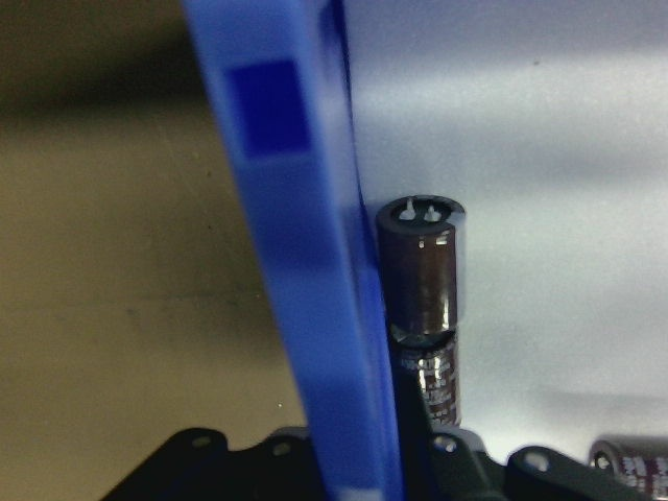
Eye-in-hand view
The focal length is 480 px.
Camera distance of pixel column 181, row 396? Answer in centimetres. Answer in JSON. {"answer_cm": 32.4}
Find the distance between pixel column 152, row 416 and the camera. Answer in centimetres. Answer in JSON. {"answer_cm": 32.9}
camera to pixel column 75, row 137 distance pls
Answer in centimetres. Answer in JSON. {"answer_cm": 23.8}
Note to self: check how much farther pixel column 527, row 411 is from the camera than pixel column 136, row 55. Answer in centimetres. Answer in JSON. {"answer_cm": 10.9}
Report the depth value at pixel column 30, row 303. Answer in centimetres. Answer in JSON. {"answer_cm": 27.7}
